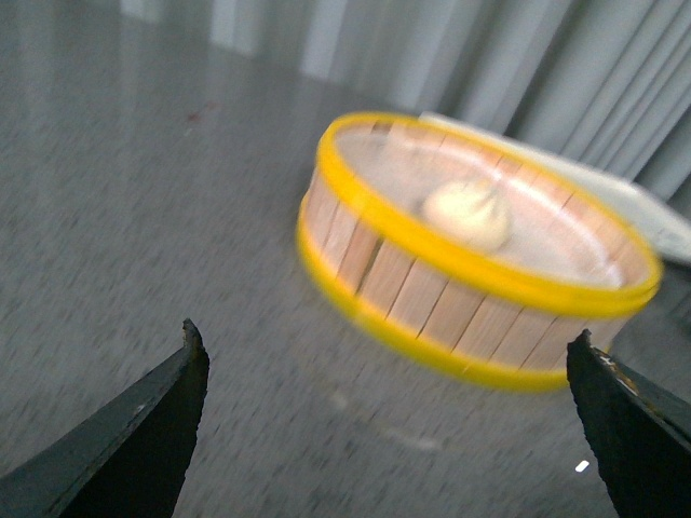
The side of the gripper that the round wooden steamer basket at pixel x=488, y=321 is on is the right.
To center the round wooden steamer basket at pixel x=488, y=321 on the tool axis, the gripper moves 6 cm right and 5 cm down.
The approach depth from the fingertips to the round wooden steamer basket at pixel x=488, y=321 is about 8 cm.
